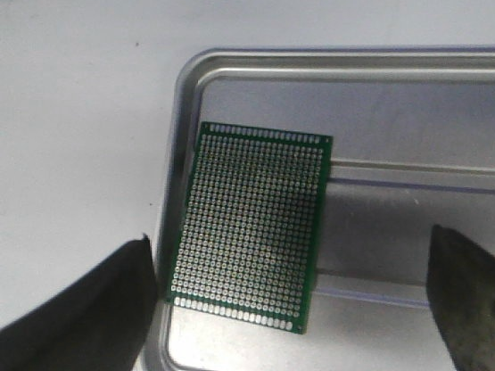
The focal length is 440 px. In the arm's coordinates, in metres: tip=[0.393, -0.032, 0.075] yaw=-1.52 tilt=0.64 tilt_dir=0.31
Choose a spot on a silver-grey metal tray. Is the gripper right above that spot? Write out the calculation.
Silver-grey metal tray: pixel (452, 138)
Going straight down, the gripper lands at: (323, 264)
Error right in the picture: about 0.055 m
Error up in the picture: about 0.048 m
Picture right, in the arm's axes = (cos(yaw), sin(yaw)) = (cos(-1.52), sin(-1.52)) = (0.051, -0.999)
Picture up, in the arm's axes = (-sin(yaw), cos(yaw)) = (0.999, 0.051)
Move = error right * picture right + error up * picture up = 0.055 * (0.051, -0.999) + 0.048 * (0.999, 0.051) = (0.051, -0.052) m
Goal = tip + move = (0.393, -0.032) + (0.051, -0.052) = (0.444, -0.084) m
Distance to move = sqrt(0.051^2 + (-0.052)^2) = 0.073 m
Lined up (within 0.02 m)? 0.073 >= 0.02, so no
